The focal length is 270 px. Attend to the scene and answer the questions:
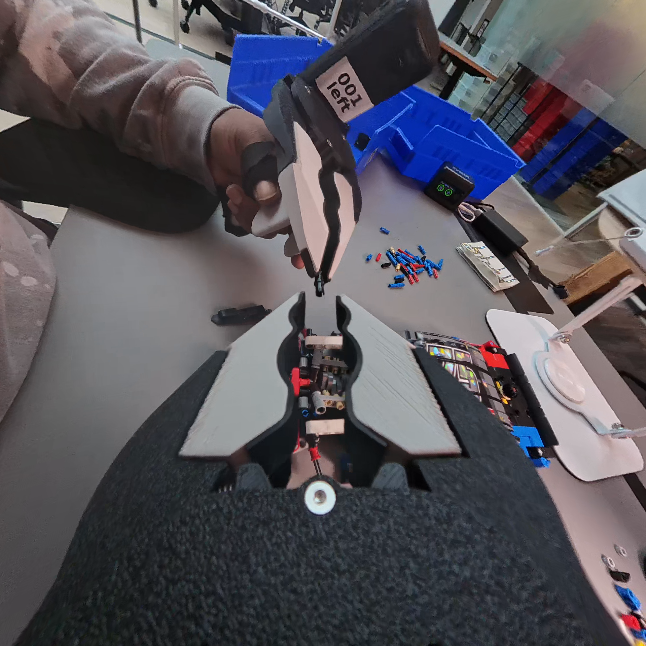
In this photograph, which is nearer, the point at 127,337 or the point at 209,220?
the point at 127,337

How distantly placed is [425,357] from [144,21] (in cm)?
340.1

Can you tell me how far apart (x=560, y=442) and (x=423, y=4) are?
41.4 cm

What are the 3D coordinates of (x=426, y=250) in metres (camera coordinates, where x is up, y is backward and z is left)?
(0.117, -0.438, -0.167)

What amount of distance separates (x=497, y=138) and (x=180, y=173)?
73.8 centimetres

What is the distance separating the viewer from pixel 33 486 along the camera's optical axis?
144 mm

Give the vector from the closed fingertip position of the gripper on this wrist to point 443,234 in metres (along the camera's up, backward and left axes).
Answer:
(0.149, -0.344, -0.221)

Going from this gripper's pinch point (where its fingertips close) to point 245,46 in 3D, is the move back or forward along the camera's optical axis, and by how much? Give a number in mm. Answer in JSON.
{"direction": "forward", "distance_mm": 200}

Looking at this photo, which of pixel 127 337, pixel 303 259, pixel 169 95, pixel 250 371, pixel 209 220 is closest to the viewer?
pixel 250 371

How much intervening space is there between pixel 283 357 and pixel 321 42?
678mm

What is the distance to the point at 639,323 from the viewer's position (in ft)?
8.752

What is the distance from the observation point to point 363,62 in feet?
0.606

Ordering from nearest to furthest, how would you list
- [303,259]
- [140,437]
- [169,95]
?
1. [140,437]
2. [303,259]
3. [169,95]

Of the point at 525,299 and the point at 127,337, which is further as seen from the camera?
the point at 525,299

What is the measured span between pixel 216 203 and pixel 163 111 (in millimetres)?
90

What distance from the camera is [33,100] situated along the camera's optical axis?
9.50 inches

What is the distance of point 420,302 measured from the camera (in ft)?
1.175

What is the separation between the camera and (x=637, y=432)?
318mm

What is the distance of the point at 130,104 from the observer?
234mm

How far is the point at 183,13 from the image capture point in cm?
246.7

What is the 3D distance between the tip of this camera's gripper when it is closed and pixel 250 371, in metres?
0.076

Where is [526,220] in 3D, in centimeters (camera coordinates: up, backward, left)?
(118.5, -313.5, -235.2)

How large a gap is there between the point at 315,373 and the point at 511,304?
403 millimetres

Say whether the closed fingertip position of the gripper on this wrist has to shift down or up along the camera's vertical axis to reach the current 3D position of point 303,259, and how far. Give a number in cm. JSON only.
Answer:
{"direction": "up", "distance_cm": 2.1}

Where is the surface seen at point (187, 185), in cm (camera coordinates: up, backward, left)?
(14.6, -28.8, 14.4)

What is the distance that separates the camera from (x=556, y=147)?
12.318 feet

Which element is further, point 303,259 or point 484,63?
point 484,63
